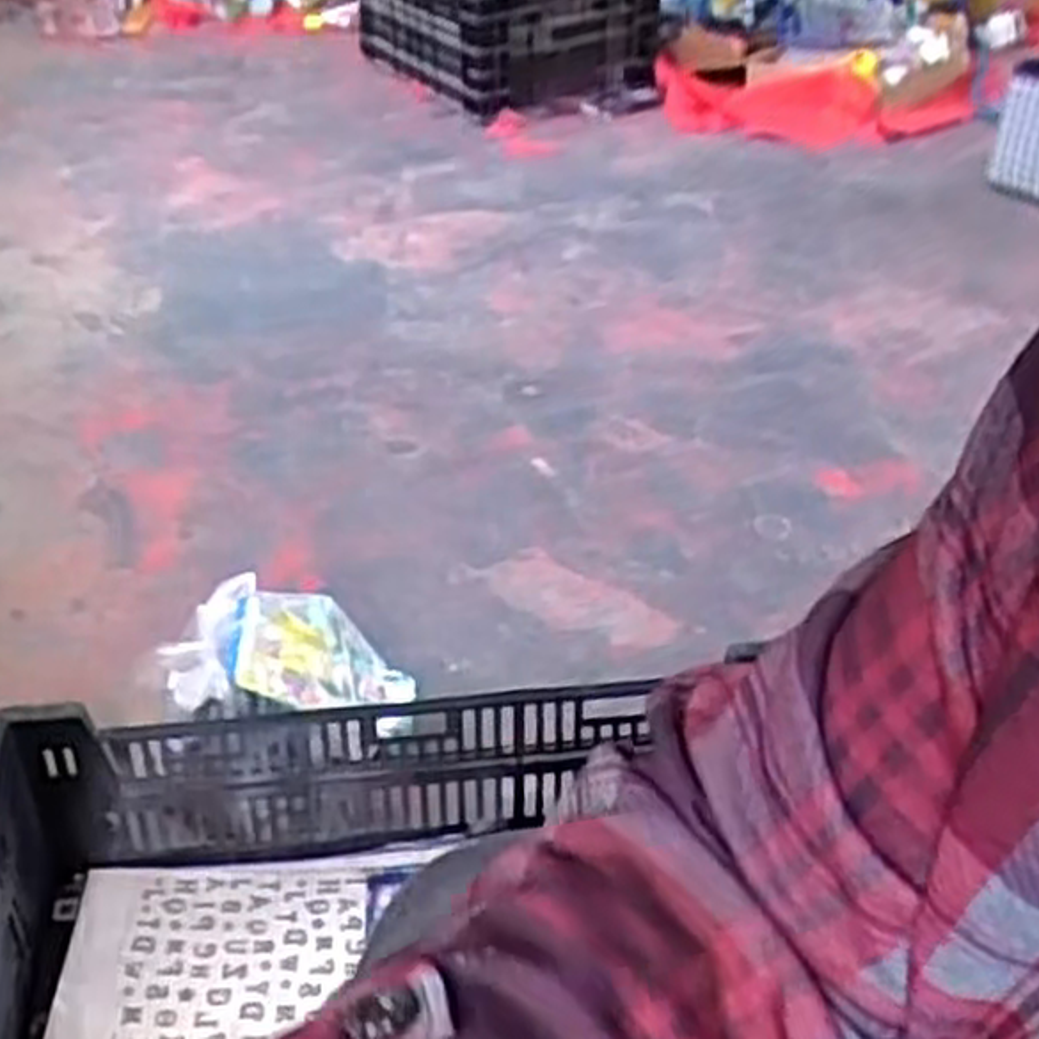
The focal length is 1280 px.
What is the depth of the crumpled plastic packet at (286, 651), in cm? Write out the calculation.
Edge pixels: (164, 690), (415, 681)
True size ≈ 20.4 cm
Apparent size = √((415 − 164)² + (690 − 681)²) = 251 px
Depth = focal length × true size ÷ apparent size = 1280 × 20.4 ÷ 251 = 104.0 cm
